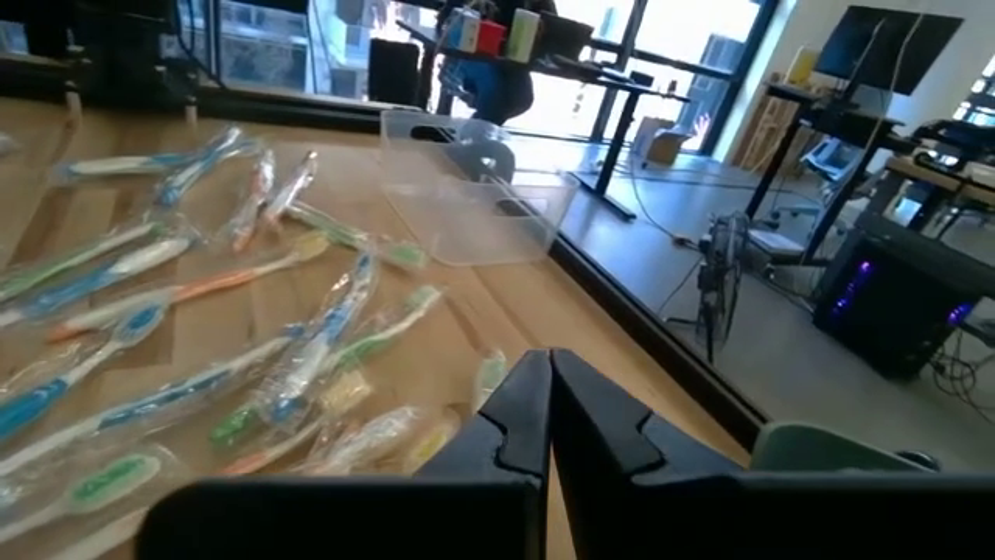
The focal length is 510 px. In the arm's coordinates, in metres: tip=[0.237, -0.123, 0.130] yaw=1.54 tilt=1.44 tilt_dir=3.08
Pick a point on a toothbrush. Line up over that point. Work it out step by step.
Toothbrush: at (25, 406)
Going straight down, the gripper lands: below the picture
Error right in the picture ≈ -0.202 m
Error up in the picture ≈ 0.082 m
Picture right, in the arm's axes = (cos(yaw), sin(yaw)) = (cos(1.54), sin(1.54)) = (0.031, 1.000)
Picture up, in the arm's axes = (-sin(yaw), cos(yaw)) = (-1.000, 0.031)
Move = error right × picture right + error up × picture up = -0.202 × (0.031, 1.000) + 0.082 × (-1.000, 0.031) = (-0.088, -0.199) m
Target = tip + move = (0.237, -0.123) + (-0.088, -0.199) = (0.149, -0.322) m
Distance to move = √((-0.088)² + (-0.199)²) = 0.218 m
Lined up before moving (within 0.02 m)? 0.218 ≥ 0.02, so no
